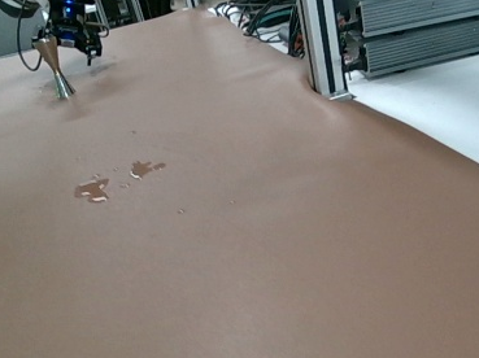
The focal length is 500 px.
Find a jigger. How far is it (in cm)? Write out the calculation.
Location: (48, 46)
Opposite edges: (42, 38), (68, 94)
Size in pixels = √((68 − 42)² + (94 − 38)²) = 62 px
True size ≈ 12.1 cm
Depth = focal length × true size / size in pixels = 500 × 12.1 / 62 = 97.6 cm
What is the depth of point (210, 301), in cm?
40.9
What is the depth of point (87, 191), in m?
0.632
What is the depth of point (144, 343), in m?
0.383
